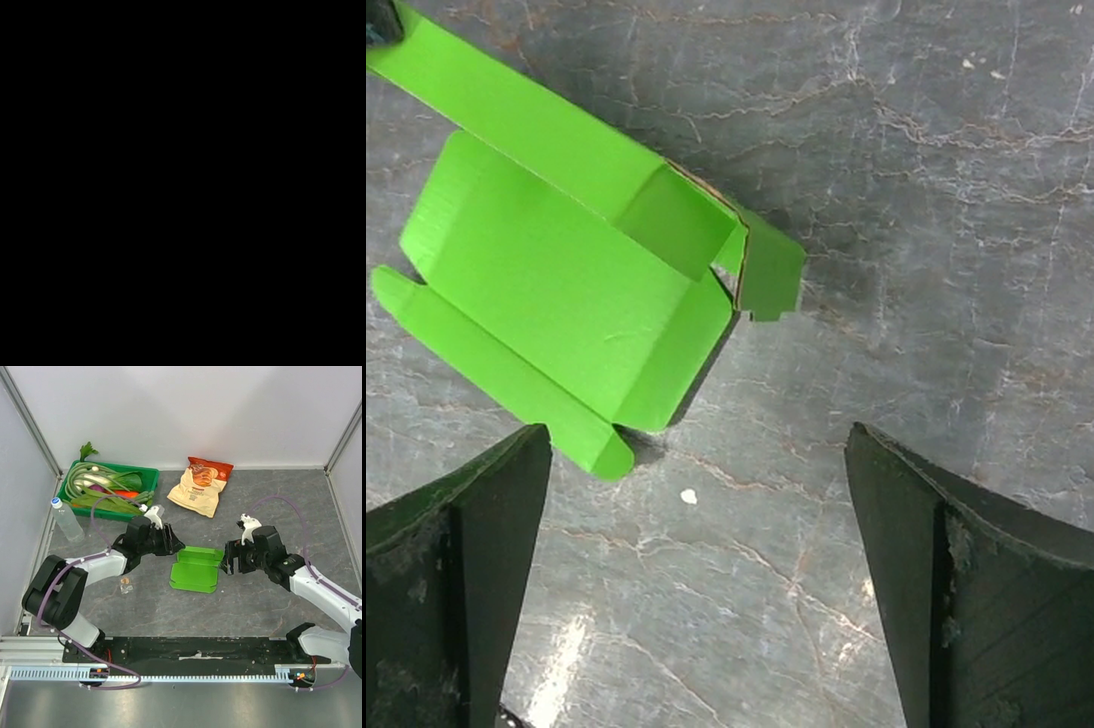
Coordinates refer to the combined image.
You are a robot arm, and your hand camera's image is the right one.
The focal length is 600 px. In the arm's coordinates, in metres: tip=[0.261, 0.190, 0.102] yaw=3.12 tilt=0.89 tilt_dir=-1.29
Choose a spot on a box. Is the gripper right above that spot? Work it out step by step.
Box: at (557, 290)
Going straight down, the gripper lands at: (775, 399)
Offset right in the image: about -0.088 m
Offset up in the image: about 0.045 m
Image right, in the arm's axes = (cos(yaw), sin(yaw)) = (cos(3.12), sin(3.12)) = (-1.000, 0.022)
Image up, in the arm's axes = (-sin(yaw), cos(yaw)) = (-0.022, -1.000)
Move = offset right * image right + offset up * image up = -0.088 * (-1.000, 0.022) + 0.045 * (-0.022, -1.000) = (0.087, -0.047) m
Goal = tip + move = (0.261, 0.190) + (0.087, -0.047) = (0.348, 0.143) m
Length of the move = sqrt(0.087^2 + (-0.047)^2) = 0.099 m
Lined up (within 0.02 m)? 0.099 >= 0.02, so no
